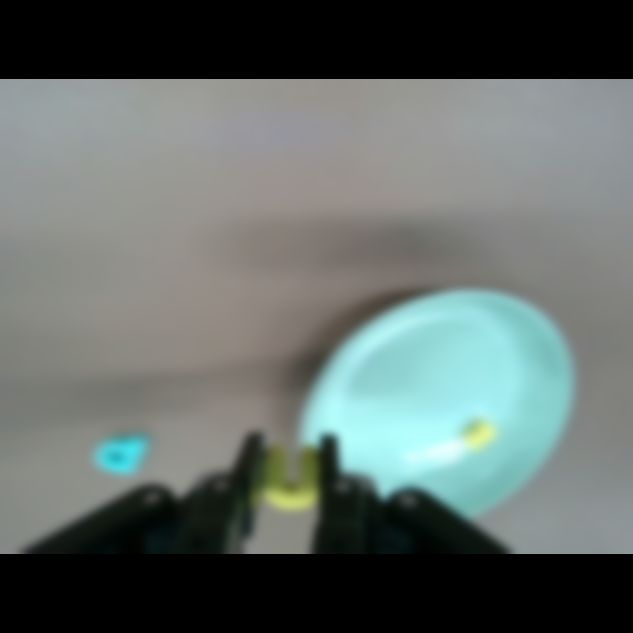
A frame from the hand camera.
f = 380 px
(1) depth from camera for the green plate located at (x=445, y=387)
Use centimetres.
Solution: 28.4 centimeters.
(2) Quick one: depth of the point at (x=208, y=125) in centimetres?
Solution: 20.4 centimeters.
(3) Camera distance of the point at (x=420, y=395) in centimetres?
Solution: 28.3 centimeters.
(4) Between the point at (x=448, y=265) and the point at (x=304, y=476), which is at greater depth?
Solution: The point at (x=448, y=265).
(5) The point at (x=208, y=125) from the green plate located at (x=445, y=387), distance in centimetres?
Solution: 23.2 centimeters.
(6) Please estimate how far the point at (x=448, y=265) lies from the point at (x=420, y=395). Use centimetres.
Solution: 9.7 centimeters.
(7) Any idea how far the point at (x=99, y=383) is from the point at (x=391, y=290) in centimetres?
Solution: 20.0 centimeters.
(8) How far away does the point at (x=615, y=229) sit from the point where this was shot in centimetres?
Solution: 26.2 centimeters.
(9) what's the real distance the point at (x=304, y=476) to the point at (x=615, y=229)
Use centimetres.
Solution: 26.9 centimeters.
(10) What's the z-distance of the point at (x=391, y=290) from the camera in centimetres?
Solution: 25.3 centimeters.
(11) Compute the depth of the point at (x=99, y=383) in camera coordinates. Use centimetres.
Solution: 24.7 centimeters.
